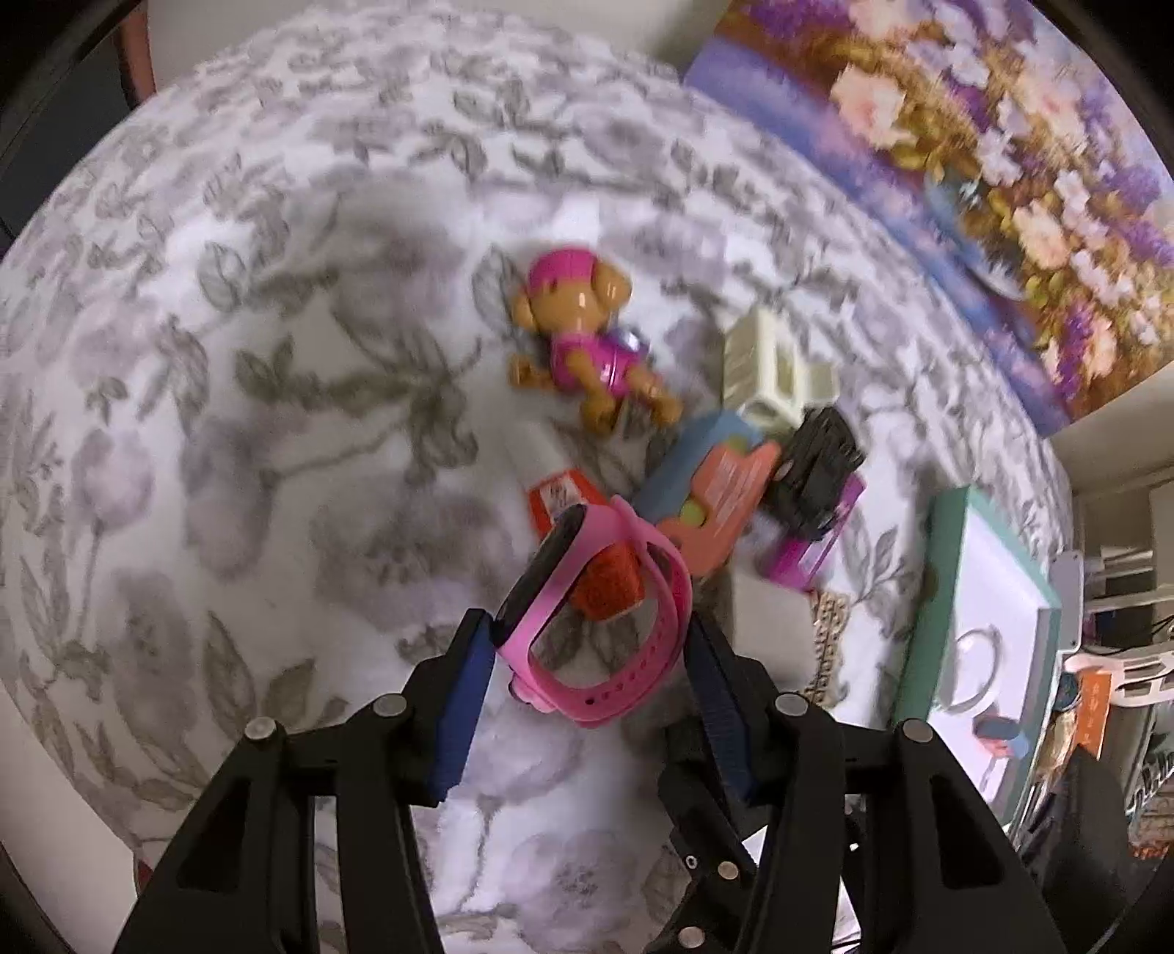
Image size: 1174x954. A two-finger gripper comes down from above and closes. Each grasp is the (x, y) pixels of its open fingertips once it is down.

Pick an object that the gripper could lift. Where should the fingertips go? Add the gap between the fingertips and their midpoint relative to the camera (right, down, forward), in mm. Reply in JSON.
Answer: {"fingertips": [[476, 396], [652, 313]], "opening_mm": 88, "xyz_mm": [-5, -62, 172]}

